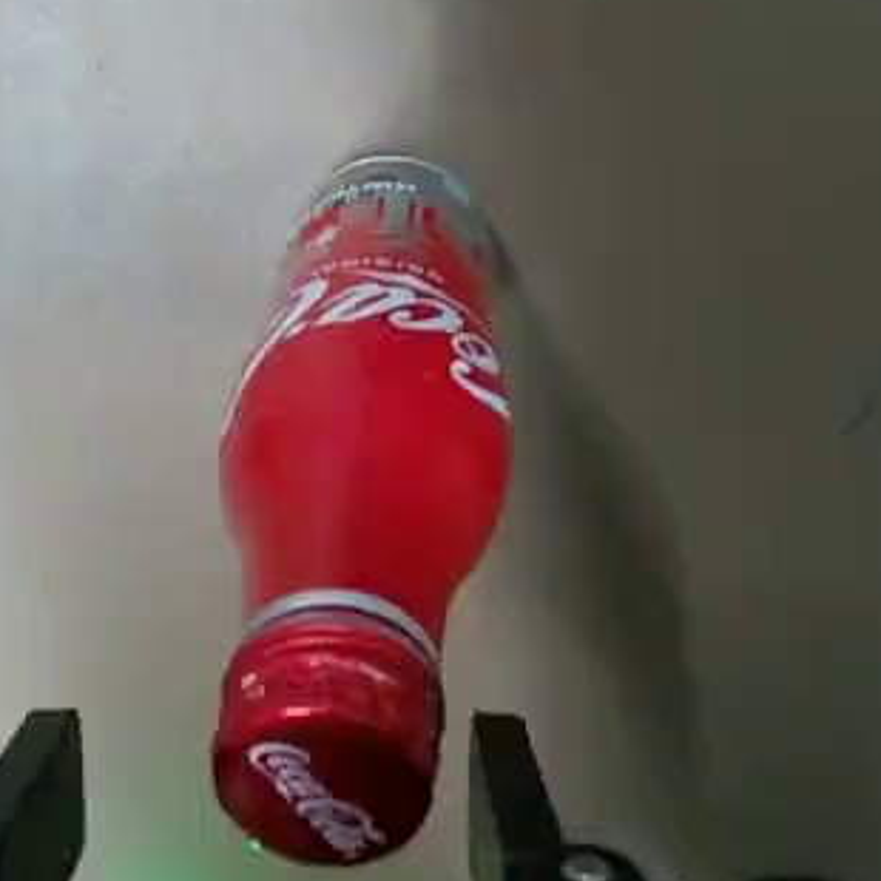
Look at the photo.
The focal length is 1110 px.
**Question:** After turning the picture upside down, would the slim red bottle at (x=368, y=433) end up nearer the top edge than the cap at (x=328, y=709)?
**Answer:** No.

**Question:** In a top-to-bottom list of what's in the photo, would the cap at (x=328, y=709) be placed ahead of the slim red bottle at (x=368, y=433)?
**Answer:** No.

